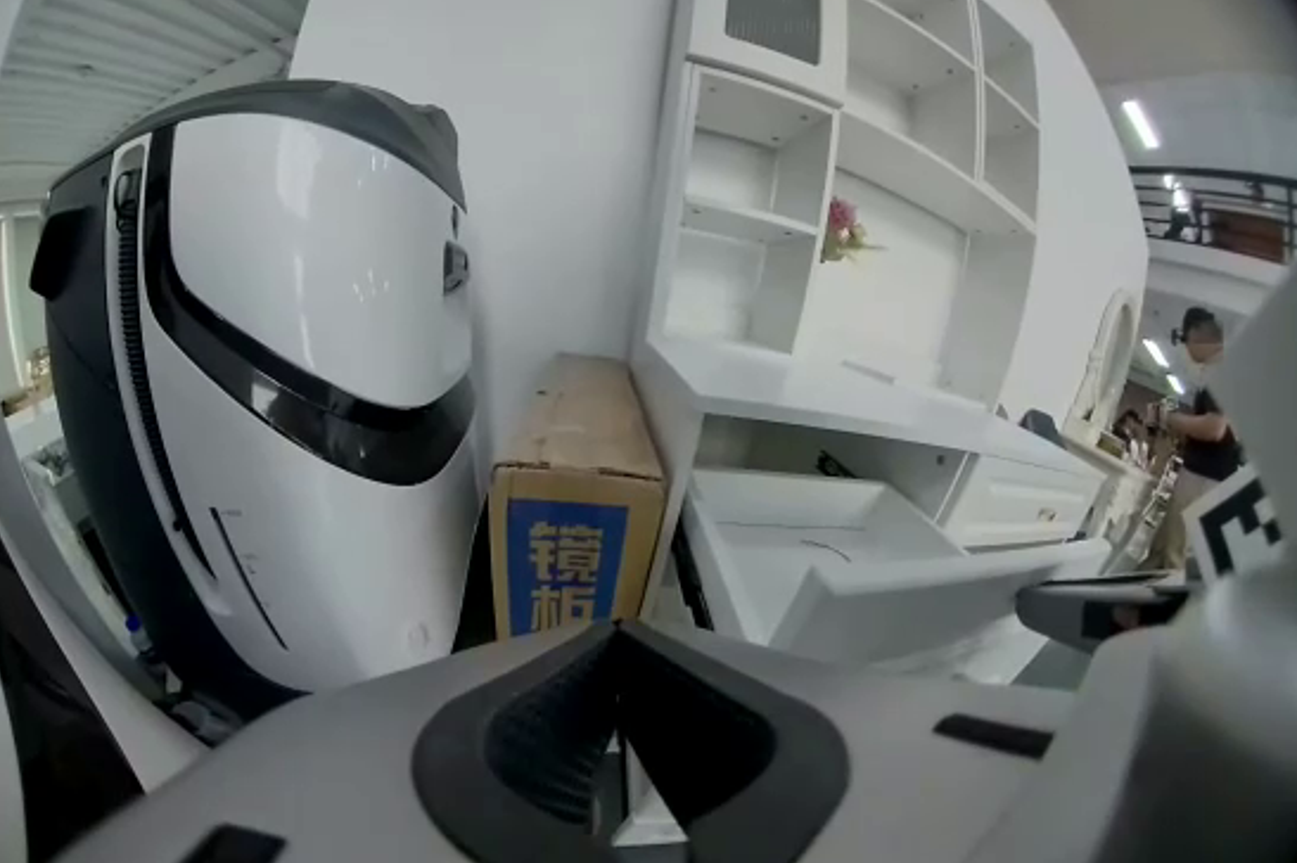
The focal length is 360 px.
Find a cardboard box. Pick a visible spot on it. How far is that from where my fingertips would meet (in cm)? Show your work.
Where the fingertips would meet: at (637, 614), depth ≈ 11.0 cm
Cardboard box: at (577, 494), depth ≈ 30.0 cm
Forward = object depth − fingertip depth = 30.0 − 11.0 = 19.0 cm
Right of the fingertips ≈ -3.8 cm
Down from the fingertips ≈ -1.6 cm
Distance = √(forward² + right² + down²) = √(19.0² + (-3.8)² + (-1.6)²) = 19.4 cm
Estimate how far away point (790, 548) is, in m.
0.427
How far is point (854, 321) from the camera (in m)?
0.843
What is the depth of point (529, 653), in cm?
8.5
